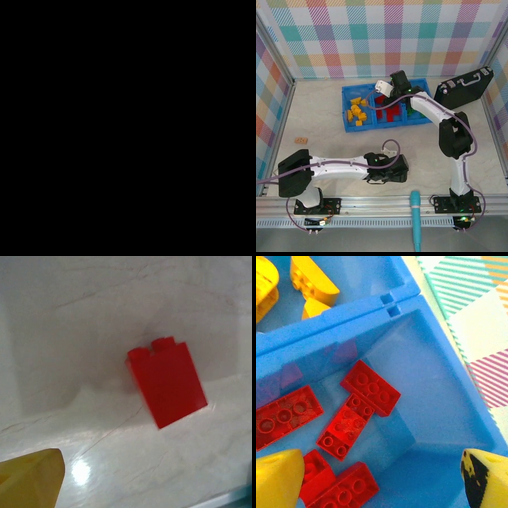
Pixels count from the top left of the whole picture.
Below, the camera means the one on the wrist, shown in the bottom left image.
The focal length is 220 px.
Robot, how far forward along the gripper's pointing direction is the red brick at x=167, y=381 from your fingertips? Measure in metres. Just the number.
0.037
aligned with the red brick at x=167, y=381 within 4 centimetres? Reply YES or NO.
YES
